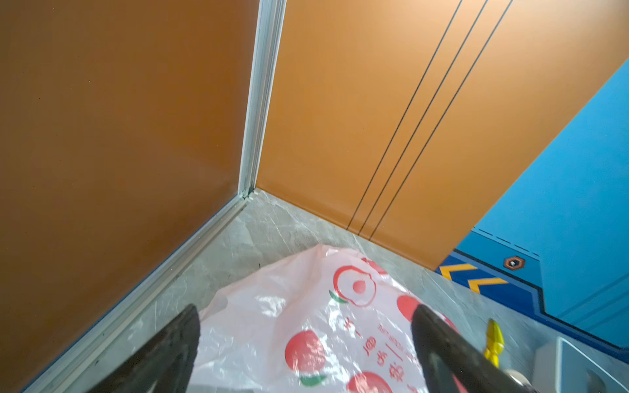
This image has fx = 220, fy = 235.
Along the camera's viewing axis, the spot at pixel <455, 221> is fifty-seven centimetres out.
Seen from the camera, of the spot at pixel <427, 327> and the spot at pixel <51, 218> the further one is the spot at pixel <51, 218>.
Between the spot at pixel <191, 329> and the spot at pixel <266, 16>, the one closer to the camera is the spot at pixel <191, 329>.
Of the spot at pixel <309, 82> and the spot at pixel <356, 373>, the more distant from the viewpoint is the spot at pixel <309, 82>.
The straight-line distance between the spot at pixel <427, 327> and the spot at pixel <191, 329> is nine centimetres.
